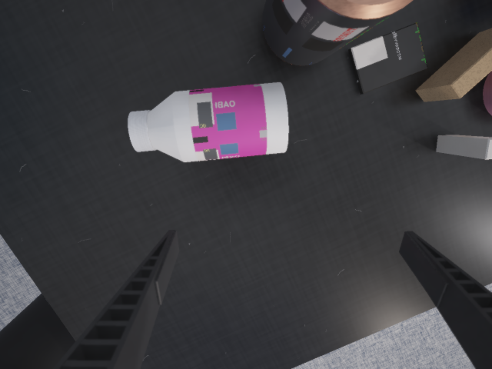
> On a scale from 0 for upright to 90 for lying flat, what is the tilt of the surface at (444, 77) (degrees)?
~0 degrees
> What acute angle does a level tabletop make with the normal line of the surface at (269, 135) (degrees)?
~65 degrees
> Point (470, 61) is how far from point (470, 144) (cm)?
~6.2 centimetres
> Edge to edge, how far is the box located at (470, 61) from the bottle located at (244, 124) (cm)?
~12.1 centimetres
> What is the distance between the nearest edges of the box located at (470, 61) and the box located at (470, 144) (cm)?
~3.3 centimetres
